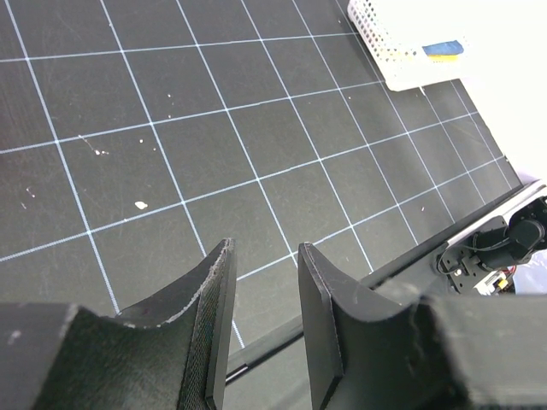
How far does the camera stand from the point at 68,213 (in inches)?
13.56

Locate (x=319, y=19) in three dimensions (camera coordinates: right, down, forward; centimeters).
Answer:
(8.1, -33.9, 60.2)

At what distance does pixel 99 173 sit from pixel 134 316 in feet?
1.24

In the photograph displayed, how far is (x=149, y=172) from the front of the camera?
1.286ft

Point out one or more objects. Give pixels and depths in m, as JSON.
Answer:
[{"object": "black gridded mat", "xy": [256, 127], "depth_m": 0.473}]

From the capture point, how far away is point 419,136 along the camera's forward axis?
61.2 centimetres

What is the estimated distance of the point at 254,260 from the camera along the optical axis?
0.41 m

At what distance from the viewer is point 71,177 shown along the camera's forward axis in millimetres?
356

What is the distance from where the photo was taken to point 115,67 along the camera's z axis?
417mm

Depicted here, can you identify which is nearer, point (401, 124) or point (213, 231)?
point (213, 231)

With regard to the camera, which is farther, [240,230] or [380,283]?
[380,283]

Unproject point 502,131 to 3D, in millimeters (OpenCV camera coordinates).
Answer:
(523, -174, 761)

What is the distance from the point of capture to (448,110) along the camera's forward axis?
2.214ft

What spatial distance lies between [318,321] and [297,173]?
1.295 ft

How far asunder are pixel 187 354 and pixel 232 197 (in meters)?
0.37

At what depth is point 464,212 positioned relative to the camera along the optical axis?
1.961 feet

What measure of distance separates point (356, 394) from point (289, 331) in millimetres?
356

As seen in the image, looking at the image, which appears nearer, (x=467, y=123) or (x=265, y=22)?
(x=265, y=22)
